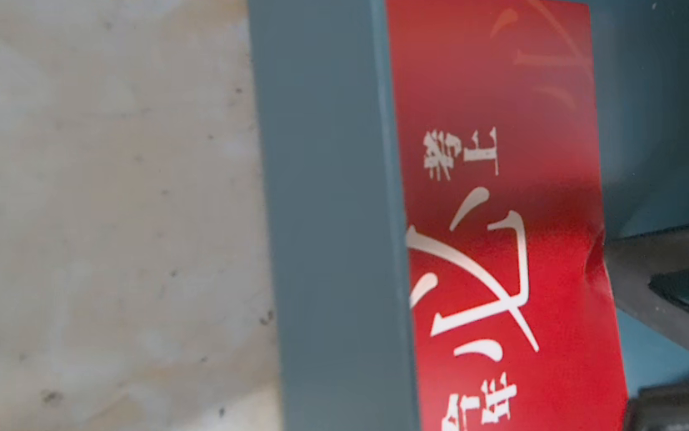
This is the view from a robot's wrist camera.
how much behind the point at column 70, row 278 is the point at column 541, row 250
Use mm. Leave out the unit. 25
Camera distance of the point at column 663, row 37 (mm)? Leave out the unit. 159
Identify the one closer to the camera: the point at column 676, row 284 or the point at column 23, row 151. point at column 23, row 151
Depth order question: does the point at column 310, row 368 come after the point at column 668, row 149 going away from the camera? No
